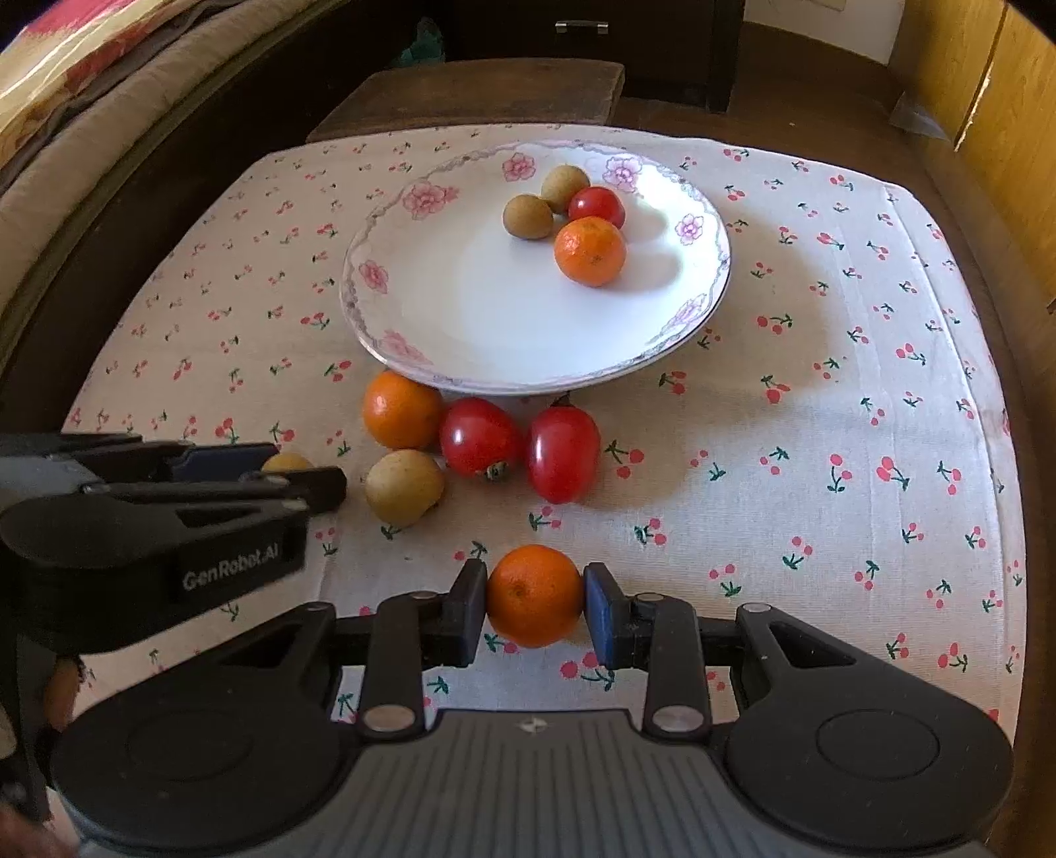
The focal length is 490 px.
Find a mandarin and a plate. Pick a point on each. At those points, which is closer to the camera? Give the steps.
Mandarin: pixel (535, 596), depth ≈ 13.1 cm
Plate: pixel (462, 317), depth ≈ 22.6 cm
Comparison: 13.1 < 22.6
Answer: mandarin
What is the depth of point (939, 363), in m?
0.192
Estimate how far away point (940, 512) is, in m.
0.164
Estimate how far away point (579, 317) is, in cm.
21.9
